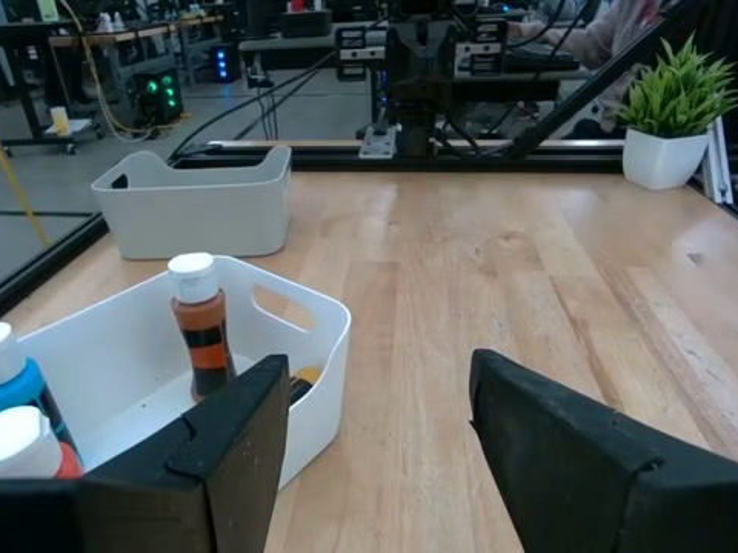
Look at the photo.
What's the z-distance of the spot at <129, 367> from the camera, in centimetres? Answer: 31.3 centimetres.
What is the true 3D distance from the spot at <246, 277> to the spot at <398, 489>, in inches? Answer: 6.5 inches.
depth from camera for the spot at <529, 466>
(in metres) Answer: 0.083 metres.
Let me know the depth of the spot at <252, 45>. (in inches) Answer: 46.3 inches.
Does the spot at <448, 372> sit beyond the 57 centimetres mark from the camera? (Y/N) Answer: N.
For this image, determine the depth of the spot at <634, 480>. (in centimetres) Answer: 5.9 centimetres.
